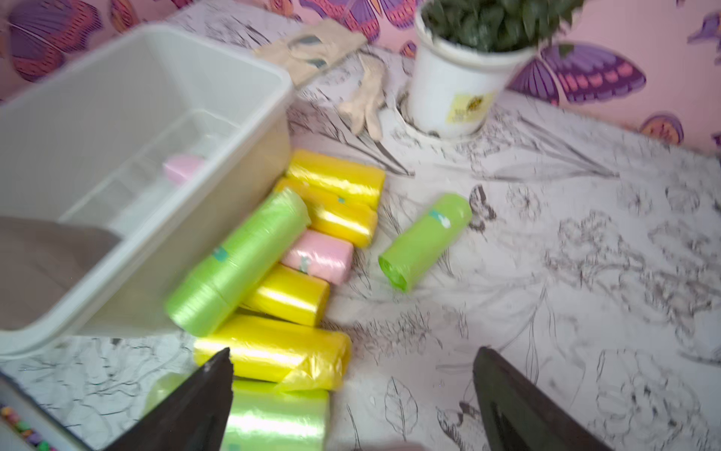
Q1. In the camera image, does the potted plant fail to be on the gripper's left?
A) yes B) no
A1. A

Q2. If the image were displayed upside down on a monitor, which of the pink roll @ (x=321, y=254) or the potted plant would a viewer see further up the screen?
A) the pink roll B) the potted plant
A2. A

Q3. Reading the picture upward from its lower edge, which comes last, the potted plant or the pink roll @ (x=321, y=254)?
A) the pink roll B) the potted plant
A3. B

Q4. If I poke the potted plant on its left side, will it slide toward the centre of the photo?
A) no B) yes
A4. A

